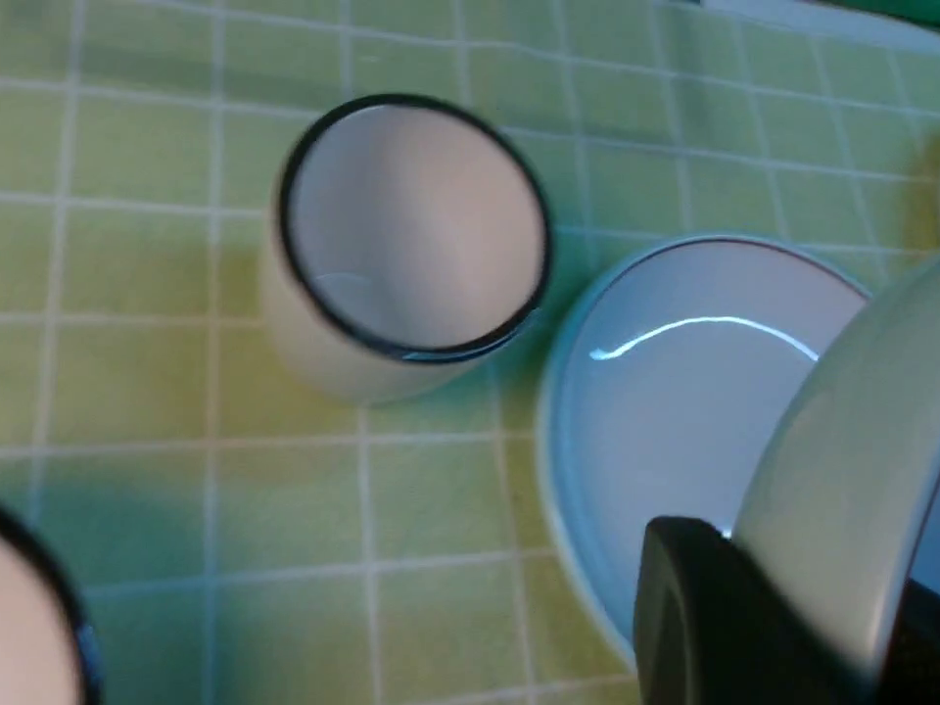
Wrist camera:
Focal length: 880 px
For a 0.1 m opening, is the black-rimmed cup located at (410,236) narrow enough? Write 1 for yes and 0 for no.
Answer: 1
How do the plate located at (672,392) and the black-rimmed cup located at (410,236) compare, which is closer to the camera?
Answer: the black-rimmed cup
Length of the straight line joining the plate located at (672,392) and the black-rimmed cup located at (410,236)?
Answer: 12.1 cm
